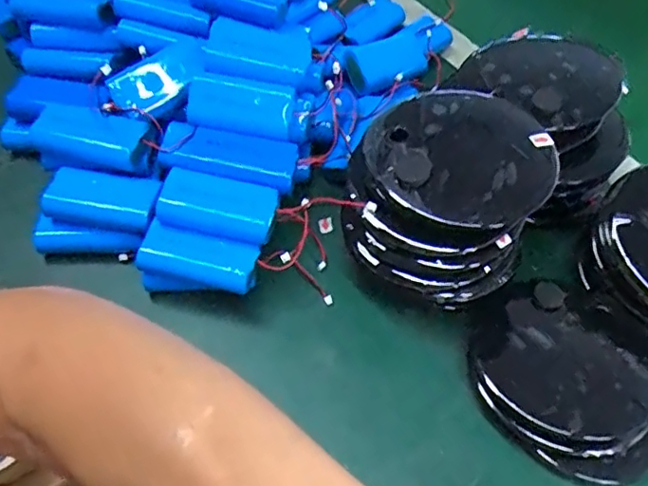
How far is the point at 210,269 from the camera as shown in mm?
336

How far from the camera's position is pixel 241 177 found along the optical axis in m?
0.347

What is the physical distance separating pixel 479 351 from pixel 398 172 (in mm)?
118

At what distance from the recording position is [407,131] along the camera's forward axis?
0.332 m

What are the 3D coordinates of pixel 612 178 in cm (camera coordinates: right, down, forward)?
(18.7, -4.1, 37.1)

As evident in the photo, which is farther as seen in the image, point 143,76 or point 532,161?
point 143,76

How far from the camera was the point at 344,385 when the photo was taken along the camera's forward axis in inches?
13.55

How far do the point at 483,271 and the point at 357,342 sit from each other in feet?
0.288

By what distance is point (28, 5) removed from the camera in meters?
0.405

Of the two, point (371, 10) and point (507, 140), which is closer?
point (507, 140)

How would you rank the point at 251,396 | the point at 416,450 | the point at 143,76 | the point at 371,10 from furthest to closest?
the point at 371,10 > the point at 143,76 > the point at 416,450 > the point at 251,396

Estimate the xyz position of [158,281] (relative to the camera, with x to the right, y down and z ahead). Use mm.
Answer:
(-97, 23, 346)

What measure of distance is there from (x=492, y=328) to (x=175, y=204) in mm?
201

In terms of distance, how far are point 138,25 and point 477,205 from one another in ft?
0.839

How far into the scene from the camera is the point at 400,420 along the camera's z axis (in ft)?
1.086

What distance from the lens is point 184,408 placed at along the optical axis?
0.715 feet

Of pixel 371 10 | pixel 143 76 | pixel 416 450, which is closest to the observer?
pixel 416 450

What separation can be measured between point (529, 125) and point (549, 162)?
0.104ft

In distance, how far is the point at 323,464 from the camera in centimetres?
20.9

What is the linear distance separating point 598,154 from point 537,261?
3.16 inches

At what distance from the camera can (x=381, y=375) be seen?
0.345 meters

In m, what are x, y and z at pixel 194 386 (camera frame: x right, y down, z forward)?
(-0.050, 0.055, 0.226)

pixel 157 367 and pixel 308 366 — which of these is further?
pixel 308 366
